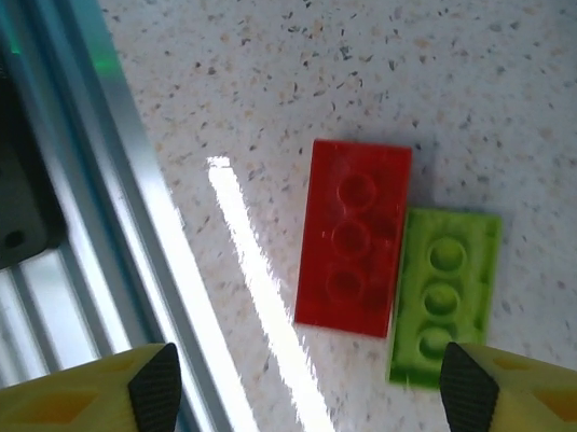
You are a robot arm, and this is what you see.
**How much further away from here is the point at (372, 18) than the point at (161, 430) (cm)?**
6.7cm, approximately.

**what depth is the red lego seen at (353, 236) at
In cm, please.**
About 14.0cm from the camera.

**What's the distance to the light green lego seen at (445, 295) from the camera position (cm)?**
About 14.5cm from the camera.

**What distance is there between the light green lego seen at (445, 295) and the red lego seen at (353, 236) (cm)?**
It's about 4.0cm.

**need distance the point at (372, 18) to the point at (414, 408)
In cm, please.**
They're about 14.8cm apart.

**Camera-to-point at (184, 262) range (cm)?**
18.0cm.

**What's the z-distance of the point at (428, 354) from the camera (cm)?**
That's 14.8cm.

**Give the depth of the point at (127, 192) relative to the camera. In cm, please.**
I'd estimate 18.3cm.

